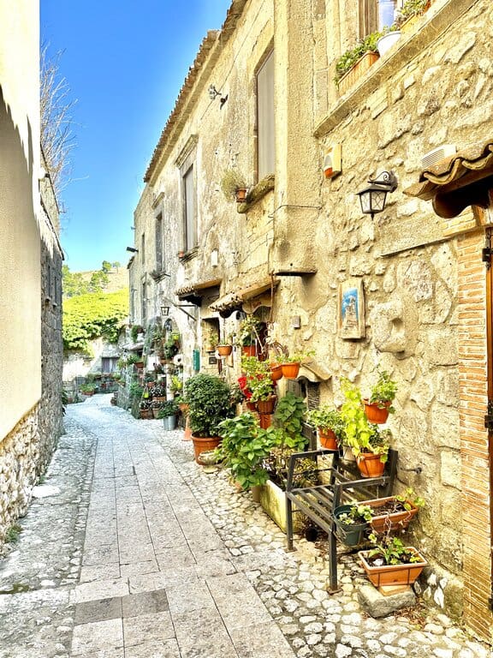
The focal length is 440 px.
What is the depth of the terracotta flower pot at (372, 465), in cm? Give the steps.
Endpoints: (357, 465), (384, 465)
Actual size ~ 22.4 cm
Apparent size = 384 - 357 = 27 px
Distance from the camera = focal length * actual size / apparent size = 440 * 22.4 / 27 = 365.0 cm
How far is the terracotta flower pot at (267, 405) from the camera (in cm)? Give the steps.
Endpoints: (256, 404), (275, 404)
Actual size ~ 25.5 cm
Apparent size = 275 - 256 = 19 px
Distance from the camera = focal length * actual size / apparent size = 440 * 25.5 / 19 = 590.5 cm
